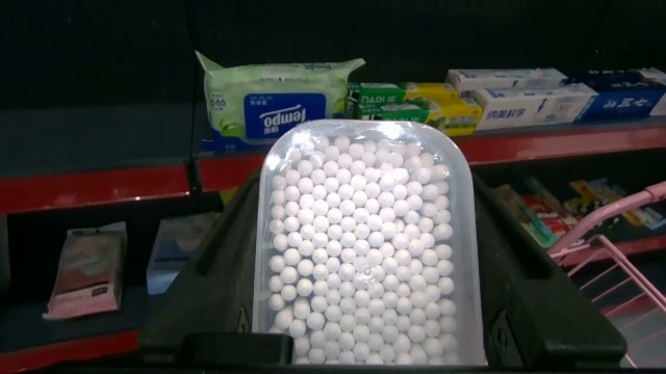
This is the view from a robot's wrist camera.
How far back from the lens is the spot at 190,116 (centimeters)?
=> approximately 49.0 cm
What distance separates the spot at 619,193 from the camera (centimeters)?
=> approximately 105.5 cm
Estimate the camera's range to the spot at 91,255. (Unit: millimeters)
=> approximately 730 mm
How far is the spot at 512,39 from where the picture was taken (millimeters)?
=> approximately 787 mm
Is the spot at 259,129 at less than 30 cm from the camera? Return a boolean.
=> false
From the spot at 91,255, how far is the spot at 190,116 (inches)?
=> approximately 18.2 in
